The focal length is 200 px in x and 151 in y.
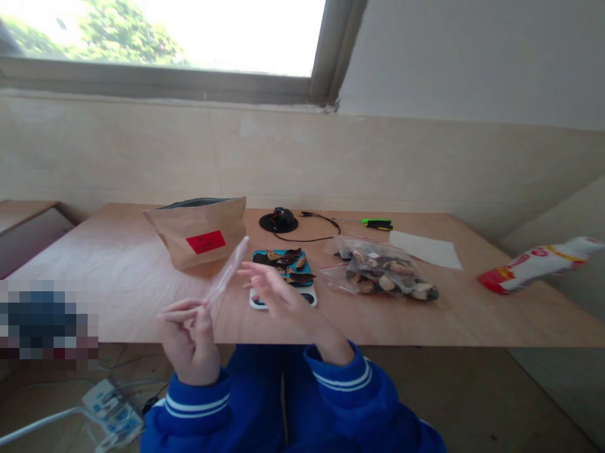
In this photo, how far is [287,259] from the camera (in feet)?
1.520

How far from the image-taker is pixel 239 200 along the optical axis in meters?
0.365

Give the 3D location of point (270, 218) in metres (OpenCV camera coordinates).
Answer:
(-0.106, -0.034, 0.629)

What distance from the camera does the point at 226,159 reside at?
56.6 cm

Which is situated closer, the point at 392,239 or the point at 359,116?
the point at 359,116

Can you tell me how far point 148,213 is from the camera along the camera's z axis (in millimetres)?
291

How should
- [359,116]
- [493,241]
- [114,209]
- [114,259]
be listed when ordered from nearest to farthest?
[114,259]
[359,116]
[114,209]
[493,241]

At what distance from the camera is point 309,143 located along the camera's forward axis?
0.557 meters

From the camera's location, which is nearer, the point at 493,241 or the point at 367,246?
the point at 367,246

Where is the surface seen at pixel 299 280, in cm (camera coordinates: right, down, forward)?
(-1.0, 14.9, 41.9)

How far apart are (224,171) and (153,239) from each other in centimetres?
34.0

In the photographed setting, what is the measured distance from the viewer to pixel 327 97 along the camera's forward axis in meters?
0.482

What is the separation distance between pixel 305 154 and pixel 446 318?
597mm

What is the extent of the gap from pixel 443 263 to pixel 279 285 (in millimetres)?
505

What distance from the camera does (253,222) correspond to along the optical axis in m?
0.623

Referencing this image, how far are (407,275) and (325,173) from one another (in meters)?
0.421

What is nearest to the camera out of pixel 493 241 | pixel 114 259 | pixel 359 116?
pixel 114 259

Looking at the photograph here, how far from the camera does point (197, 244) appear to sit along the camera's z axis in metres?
0.378

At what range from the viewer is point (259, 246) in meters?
0.517

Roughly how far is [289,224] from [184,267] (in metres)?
0.329

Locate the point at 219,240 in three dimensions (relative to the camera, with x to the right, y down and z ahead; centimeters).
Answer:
(-17.3, 3.9, 39.7)

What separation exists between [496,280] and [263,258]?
0.511 m
